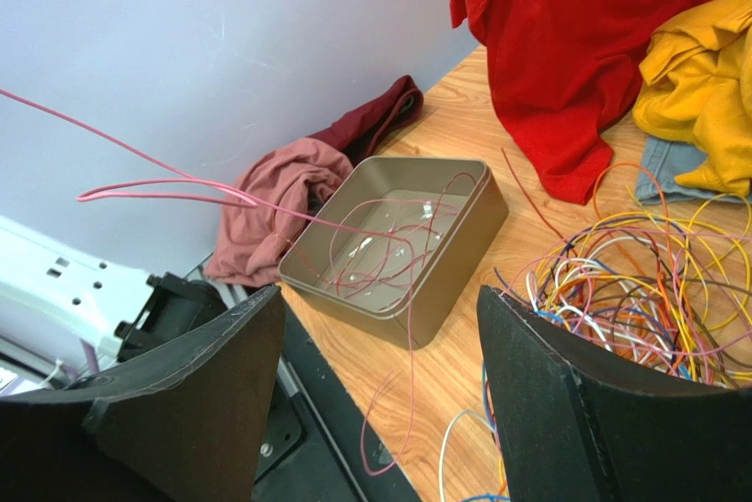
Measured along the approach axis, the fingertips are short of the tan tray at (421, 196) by 30.8 cm.
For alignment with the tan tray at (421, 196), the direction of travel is right.
